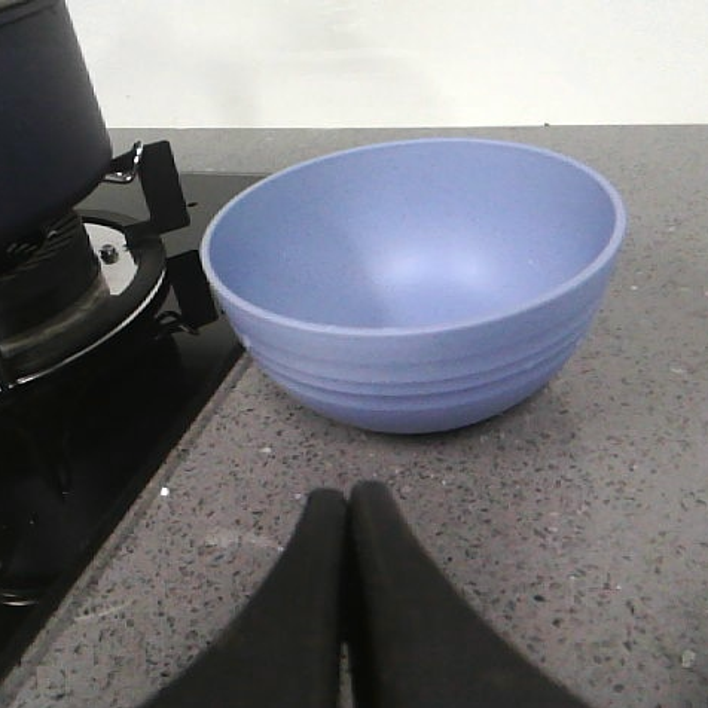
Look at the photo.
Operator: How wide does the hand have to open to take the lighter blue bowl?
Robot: 116 millimeters.
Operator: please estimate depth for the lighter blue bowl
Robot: 330 millimeters.
